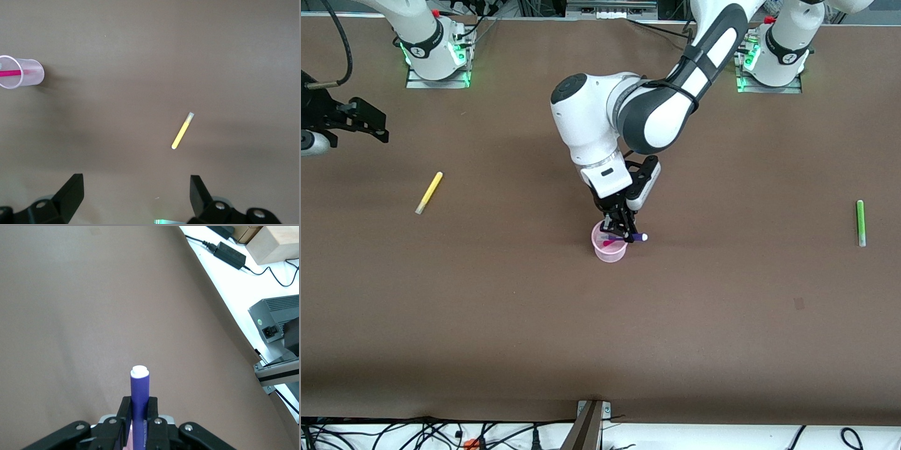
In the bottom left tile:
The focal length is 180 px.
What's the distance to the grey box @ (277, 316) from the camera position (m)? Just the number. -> 0.469
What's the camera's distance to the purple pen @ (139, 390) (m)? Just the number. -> 0.143
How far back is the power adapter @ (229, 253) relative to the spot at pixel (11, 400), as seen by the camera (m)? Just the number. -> 0.294
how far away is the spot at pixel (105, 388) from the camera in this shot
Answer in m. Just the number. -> 0.325
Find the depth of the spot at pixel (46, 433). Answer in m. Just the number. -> 0.274
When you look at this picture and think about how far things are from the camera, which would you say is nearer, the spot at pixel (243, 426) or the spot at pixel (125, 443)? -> spot at pixel (125, 443)
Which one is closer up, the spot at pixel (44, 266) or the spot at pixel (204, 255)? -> spot at pixel (44, 266)
